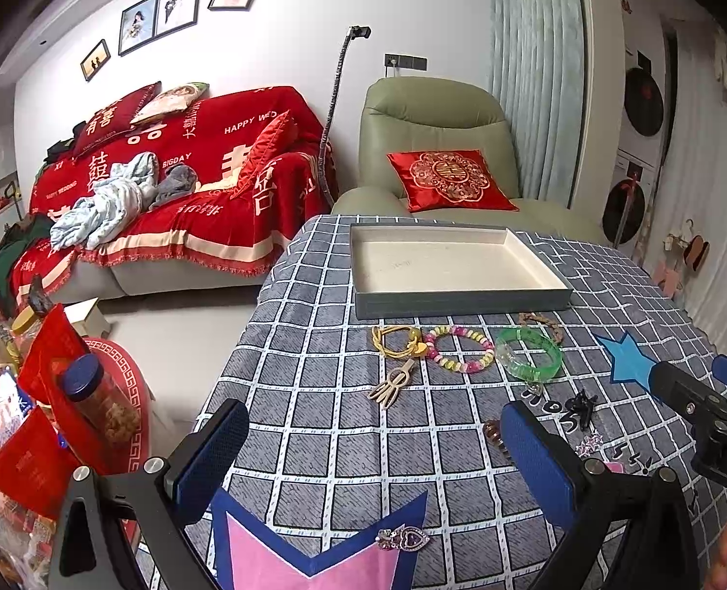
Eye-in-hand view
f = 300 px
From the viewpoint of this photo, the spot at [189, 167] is 128.5 cm away.
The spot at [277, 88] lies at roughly 129.9 cm from the camera.
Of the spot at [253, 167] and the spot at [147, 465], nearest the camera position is the spot at [147, 465].
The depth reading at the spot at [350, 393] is 25.0 cm.
